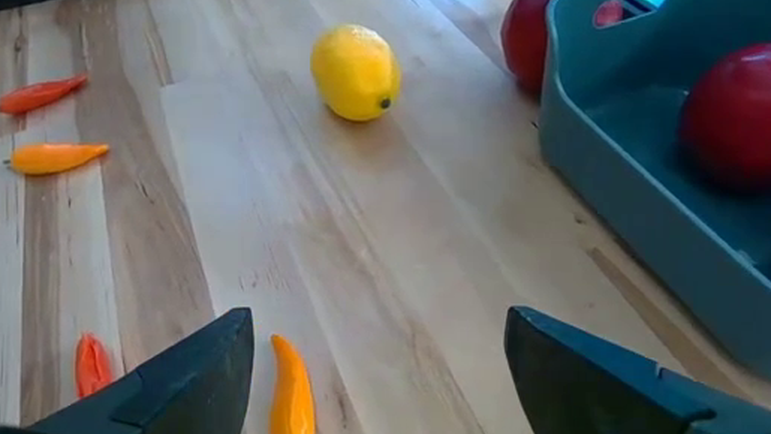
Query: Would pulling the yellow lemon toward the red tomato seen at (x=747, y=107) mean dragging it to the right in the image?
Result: yes
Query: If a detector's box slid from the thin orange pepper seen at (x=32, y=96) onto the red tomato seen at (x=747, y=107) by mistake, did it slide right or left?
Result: right
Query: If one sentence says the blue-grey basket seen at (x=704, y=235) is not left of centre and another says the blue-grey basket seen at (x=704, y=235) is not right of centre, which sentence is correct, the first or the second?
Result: the first
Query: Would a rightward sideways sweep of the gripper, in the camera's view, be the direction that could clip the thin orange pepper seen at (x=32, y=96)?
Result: no
